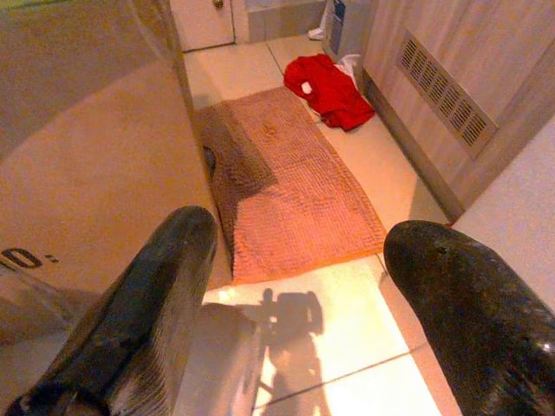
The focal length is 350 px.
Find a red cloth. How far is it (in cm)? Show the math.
Position in the image: (336, 100)
Edge pixels: (313, 108), (345, 74)
Size in pixels = √((345 - 313)² + (108 - 74)²) = 47 px
Real size ≈ 12.7 cm
Distance from the camera = focal length × real size / size in pixels = 350 × 12.7 / 47 = 94.6 cm
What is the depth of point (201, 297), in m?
0.097
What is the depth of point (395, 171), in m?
0.806
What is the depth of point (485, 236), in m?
0.382
